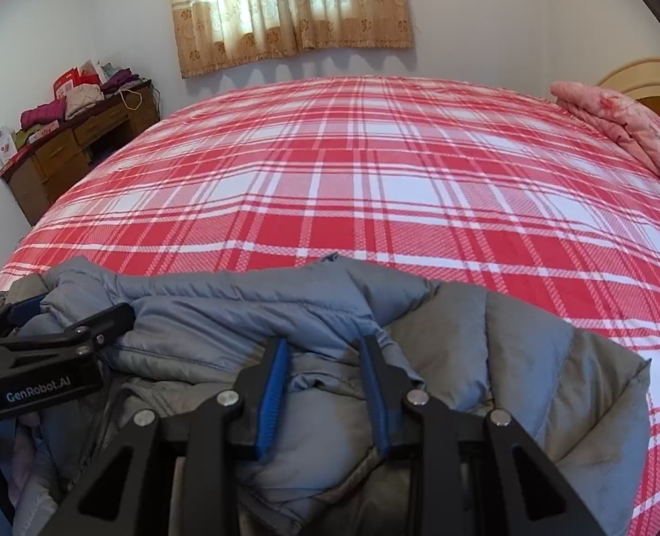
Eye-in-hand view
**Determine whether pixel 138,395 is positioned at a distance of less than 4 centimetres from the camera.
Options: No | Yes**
No

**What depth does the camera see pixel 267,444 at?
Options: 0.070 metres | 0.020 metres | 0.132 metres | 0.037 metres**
0.070 metres

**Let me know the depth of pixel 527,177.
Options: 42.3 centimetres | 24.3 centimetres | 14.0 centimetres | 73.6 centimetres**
24.3 centimetres

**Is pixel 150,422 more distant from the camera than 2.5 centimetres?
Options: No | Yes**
Yes

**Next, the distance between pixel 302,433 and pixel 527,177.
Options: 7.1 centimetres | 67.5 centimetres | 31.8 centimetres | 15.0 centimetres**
31.8 centimetres

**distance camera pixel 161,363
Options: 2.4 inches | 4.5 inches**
4.5 inches

